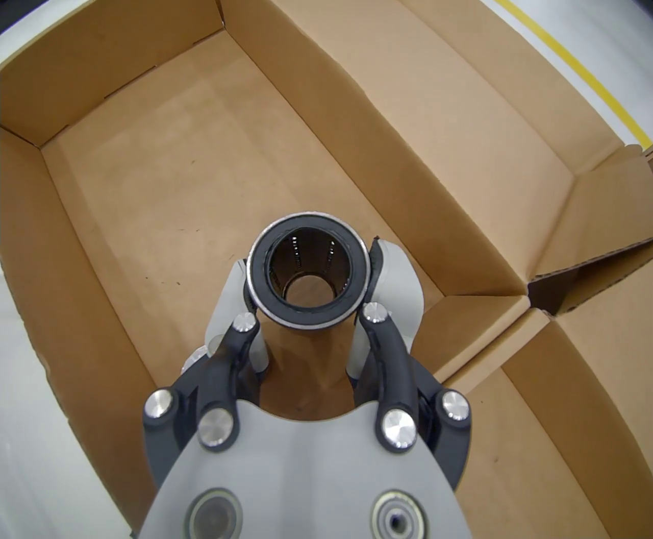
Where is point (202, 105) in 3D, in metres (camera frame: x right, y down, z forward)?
(-0.096, -0.128, 0.200)

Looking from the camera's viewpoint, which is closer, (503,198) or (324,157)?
(503,198)

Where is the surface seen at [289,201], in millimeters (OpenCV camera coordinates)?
(-22, -43, 184)

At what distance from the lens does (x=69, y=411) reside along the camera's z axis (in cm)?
10.4

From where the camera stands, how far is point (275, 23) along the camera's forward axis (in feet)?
0.49

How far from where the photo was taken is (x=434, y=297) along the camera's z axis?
170 millimetres

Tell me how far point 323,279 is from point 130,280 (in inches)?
5.54

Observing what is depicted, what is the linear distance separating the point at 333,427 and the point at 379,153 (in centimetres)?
13.7

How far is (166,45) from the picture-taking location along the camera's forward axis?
7.78 inches

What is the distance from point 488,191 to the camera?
4.79 inches

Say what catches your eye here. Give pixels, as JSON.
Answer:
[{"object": "linear bearing", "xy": [306, 311]}]

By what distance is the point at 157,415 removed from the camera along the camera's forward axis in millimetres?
64

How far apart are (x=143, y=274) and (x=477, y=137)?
0.817ft

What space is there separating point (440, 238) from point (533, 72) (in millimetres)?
231

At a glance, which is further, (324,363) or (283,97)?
(283,97)

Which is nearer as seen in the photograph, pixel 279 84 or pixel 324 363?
pixel 324 363

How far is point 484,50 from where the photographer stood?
223 mm

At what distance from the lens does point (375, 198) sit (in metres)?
0.17
